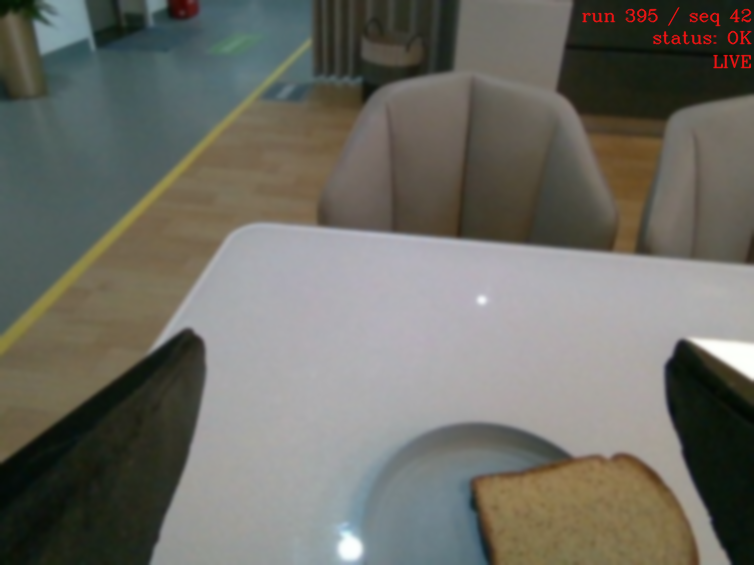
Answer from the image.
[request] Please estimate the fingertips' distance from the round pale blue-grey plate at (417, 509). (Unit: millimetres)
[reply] About 396 millimeters
